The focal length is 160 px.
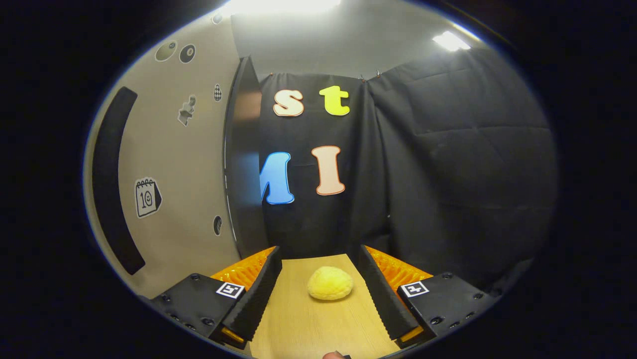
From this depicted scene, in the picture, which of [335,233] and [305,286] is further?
[335,233]

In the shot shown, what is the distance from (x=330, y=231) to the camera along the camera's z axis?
86.9 cm

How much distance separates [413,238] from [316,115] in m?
1.006

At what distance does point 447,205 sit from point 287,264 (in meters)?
0.882

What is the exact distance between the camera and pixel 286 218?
0.824m

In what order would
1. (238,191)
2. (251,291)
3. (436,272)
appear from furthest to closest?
(436,272) → (238,191) → (251,291)

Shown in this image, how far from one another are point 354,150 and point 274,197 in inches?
21.74

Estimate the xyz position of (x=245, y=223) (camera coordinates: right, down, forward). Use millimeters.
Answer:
(-218, 134, 409)

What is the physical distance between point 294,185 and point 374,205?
0.471 metres

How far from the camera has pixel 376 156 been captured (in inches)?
34.86

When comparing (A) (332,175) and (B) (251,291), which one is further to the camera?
(A) (332,175)

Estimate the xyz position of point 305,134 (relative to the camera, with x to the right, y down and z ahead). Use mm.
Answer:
(-84, -321, 873)

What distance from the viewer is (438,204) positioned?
63.6 cm

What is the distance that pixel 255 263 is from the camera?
0.352 feet

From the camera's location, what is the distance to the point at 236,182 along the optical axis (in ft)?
1.222

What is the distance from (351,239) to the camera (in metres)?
0.883

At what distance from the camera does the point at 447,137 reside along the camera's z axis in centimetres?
56.2

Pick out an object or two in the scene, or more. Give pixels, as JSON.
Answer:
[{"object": "long dark handle", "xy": [107, 185]}]
